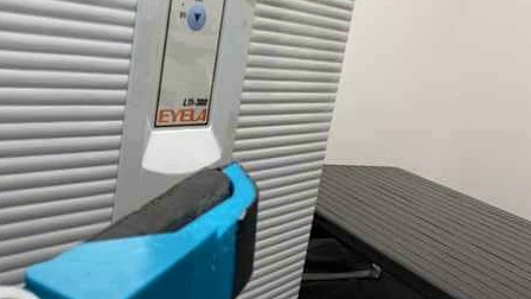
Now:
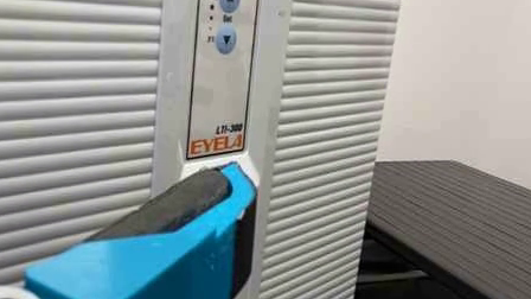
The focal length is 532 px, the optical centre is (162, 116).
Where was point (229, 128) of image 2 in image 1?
[195, 102]
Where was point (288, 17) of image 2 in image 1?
[253, 3]
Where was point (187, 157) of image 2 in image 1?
[155, 125]
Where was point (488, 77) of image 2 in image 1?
[430, 93]
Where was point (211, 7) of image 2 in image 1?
out of view
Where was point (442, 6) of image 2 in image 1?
[391, 23]
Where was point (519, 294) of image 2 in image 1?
[452, 279]
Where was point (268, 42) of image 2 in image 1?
[234, 26]
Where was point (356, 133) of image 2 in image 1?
[309, 121]
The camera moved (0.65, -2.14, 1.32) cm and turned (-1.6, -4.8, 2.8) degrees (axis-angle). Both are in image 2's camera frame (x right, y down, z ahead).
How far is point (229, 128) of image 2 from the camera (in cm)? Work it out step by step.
Match in image 1: (195, 102)
Lens distortion: small
Without the rotation = (195, 102) rotated by (1.6, 4.8, -2.8) degrees = (239, 84)
Disparity in y = 84 − 128 = -44 px
Pixels from centre = 84 − 116 = -32 px
Depth = (focal length × move down − pixels from centre × move ahead) ÷ disparity = (532 × (-2.14) − (-32) × 1.32) ÷ (-44) = (-1138.48 − (-42.24)) ÷ (-44) = -1096.24 ÷ (-44) = 24.9 cm
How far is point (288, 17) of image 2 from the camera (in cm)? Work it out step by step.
Match in image 1: (253, 3)
Lens distortion: small
Without the rotation = (253, 3) rotated by (1.6, 4.8, -2.8) degrees = (294, -20)
Disparity in y = -20 − 17 = -37 px
Pixels from centre = -20 − 116 = -136 px
Depth = (focal length × move down − pixels from centre × move ahead) ÷ disparity = (532 × (-2.14) − (-136) × 1.32) ÷ (-37) = (-1138.48 − (-179.52)) ÷ (-37) = -958.96 ÷ (-37) = 25.9 cm
